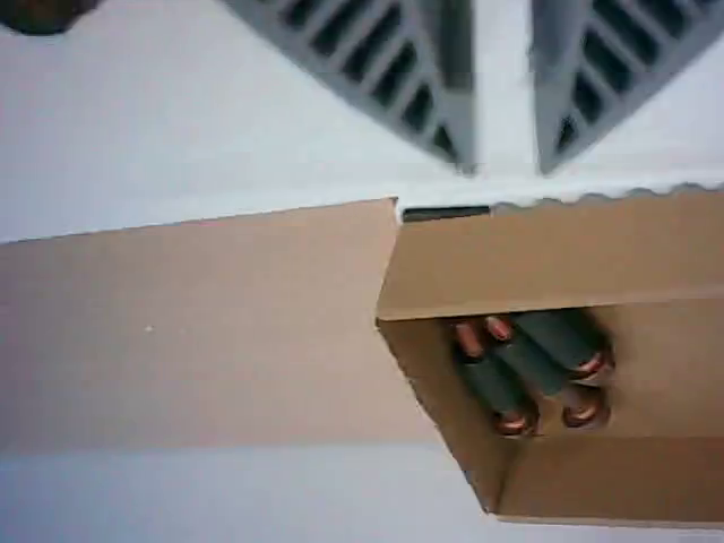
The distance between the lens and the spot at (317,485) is 259 mm.
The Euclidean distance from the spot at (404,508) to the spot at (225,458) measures 95 mm.
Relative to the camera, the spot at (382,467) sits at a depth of 256 mm.
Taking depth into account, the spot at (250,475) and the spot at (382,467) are 68 mm apart.
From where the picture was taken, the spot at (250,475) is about 264 mm away.
